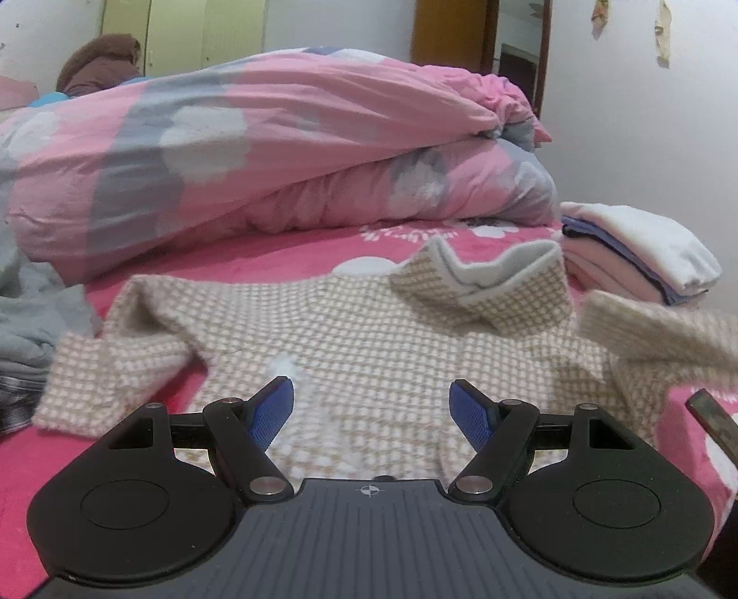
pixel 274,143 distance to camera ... 44.4cm
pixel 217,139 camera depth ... 40.2cm
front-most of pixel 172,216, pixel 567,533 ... Pixel 567,533
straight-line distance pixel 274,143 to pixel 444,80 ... 36.6cm
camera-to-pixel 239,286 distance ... 41.8cm
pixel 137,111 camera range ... 34.8cm
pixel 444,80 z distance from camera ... 57.0cm
